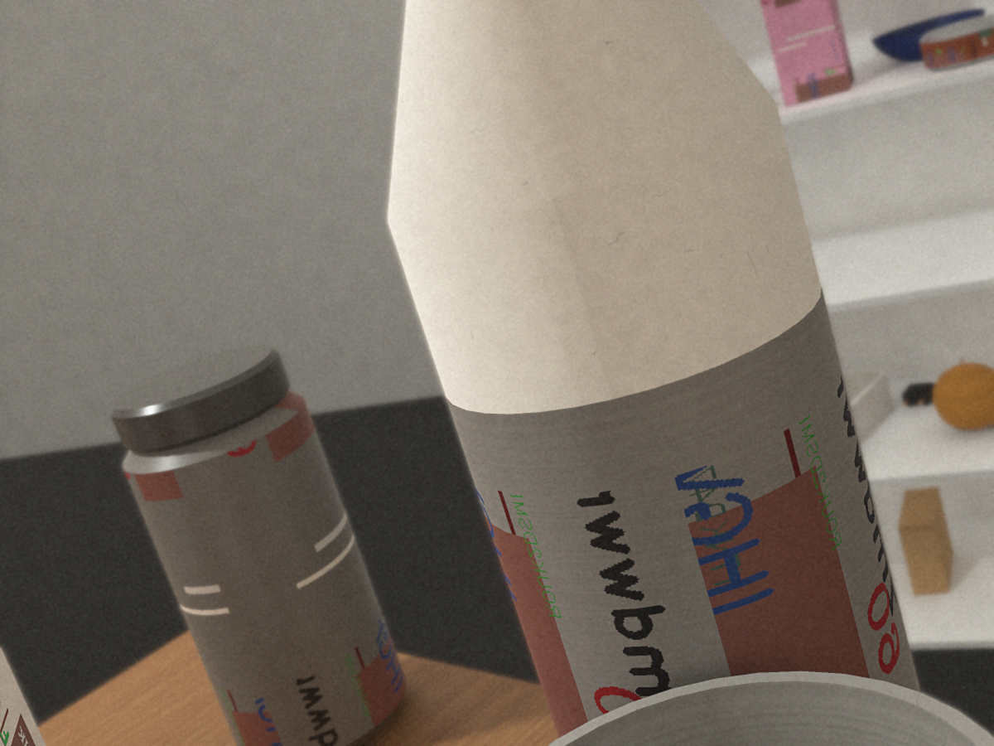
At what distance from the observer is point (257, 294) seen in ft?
10.552

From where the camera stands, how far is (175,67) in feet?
10.058

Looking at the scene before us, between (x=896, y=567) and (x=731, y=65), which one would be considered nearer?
(x=731, y=65)

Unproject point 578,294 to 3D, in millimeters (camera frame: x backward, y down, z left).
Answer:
(-218, -13, -14)

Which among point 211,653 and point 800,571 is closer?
point 800,571

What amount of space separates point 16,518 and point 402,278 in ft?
3.694

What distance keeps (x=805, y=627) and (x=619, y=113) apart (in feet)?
0.323

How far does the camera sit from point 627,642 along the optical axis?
0.239 meters

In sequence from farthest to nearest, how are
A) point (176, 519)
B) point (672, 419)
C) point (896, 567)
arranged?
point (896, 567), point (176, 519), point (672, 419)

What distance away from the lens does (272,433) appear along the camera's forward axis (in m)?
0.413

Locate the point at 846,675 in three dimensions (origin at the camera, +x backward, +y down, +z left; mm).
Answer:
(-222, 51, -59)

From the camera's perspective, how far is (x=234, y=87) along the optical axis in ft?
9.888

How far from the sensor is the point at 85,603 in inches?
97.31

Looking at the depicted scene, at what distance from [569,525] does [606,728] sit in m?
0.036

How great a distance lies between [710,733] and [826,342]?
0.241ft

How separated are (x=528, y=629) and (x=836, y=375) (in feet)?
0.255

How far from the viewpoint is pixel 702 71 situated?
0.729 feet

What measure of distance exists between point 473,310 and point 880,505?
5.392 feet

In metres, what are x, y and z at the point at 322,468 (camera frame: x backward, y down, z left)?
(-0.434, 0.032, 0.058)

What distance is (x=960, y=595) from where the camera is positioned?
1556 mm

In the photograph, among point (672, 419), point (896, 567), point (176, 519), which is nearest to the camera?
point (672, 419)

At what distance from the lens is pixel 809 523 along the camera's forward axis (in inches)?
9.28

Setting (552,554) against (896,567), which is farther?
(896,567)
